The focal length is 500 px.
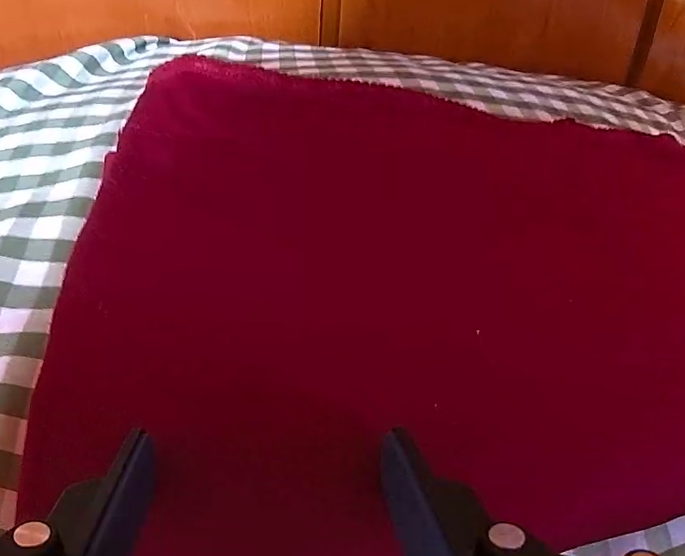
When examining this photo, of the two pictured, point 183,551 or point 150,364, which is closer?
point 183,551

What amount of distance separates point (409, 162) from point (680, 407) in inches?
5.61

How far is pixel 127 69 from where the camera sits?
1.217 feet

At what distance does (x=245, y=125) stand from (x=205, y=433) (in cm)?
13.7

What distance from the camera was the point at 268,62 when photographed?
38.9cm

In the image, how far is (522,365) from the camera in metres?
0.148

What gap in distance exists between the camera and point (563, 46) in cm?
50.3

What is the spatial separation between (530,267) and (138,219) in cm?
14.2

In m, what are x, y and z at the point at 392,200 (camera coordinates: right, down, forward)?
(0.019, -0.029, 0.185)

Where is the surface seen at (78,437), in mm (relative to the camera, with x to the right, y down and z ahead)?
(-68, 41, 112)

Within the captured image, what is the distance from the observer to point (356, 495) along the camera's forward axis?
0.385ft

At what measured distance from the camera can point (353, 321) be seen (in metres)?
0.148

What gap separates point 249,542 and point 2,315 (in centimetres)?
15.4

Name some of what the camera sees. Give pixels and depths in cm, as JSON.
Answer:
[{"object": "dark red cloth", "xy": [428, 294], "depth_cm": 16.0}]

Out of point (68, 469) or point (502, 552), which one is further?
point (68, 469)

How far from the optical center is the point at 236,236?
16.3 cm

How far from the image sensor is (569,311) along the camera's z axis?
163 millimetres

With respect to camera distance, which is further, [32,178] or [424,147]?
[32,178]
